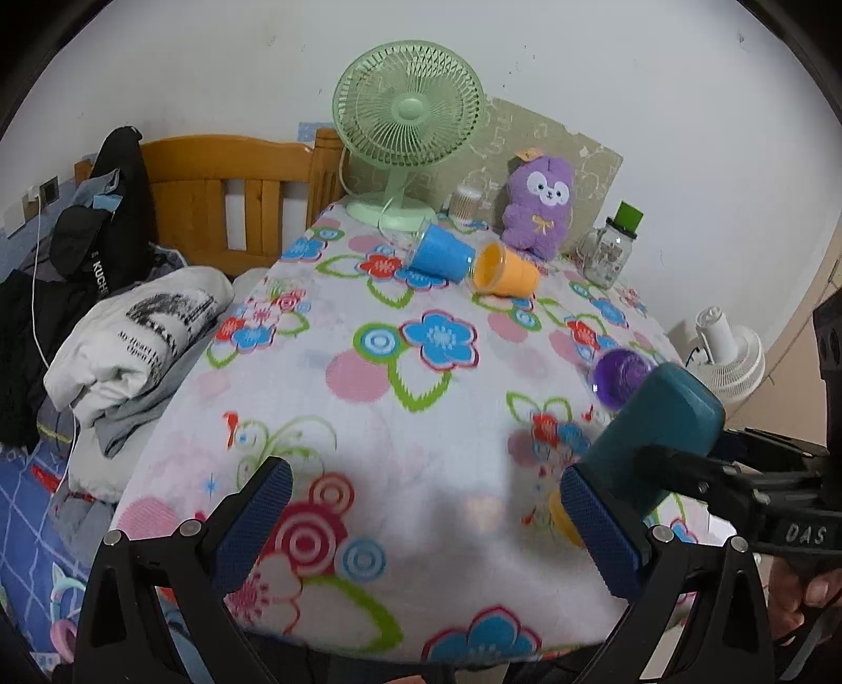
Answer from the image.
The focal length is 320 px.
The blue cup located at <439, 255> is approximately 3.0 in in width.
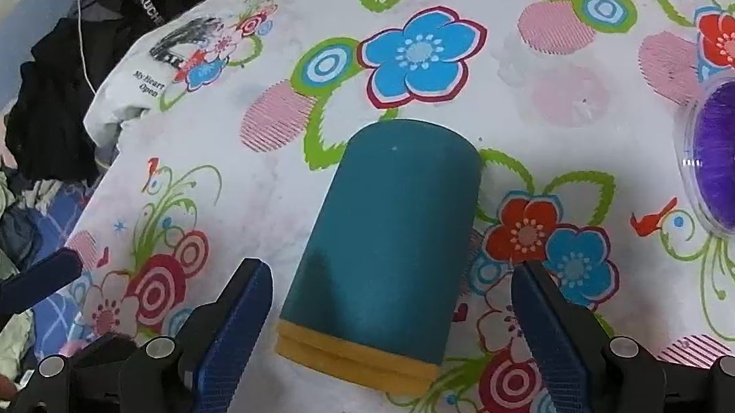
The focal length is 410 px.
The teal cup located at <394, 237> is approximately 2.5 in in width.
